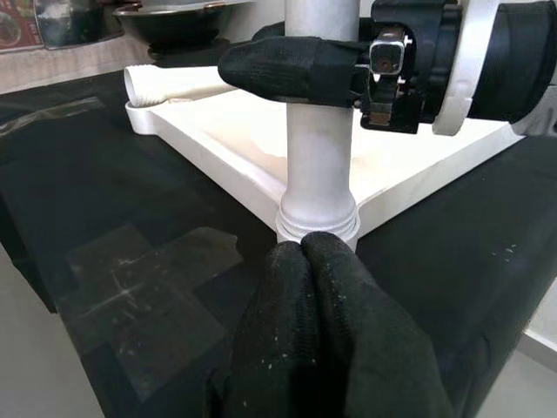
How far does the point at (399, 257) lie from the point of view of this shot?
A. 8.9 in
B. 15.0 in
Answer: A
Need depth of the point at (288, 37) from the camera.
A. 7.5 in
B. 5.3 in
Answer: B
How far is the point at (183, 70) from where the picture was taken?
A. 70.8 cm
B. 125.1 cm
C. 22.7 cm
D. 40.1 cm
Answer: D
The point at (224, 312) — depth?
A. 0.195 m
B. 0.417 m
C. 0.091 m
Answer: A
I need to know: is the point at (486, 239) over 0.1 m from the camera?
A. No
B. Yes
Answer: B
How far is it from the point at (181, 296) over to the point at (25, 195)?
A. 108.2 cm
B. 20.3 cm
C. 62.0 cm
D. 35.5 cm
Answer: B
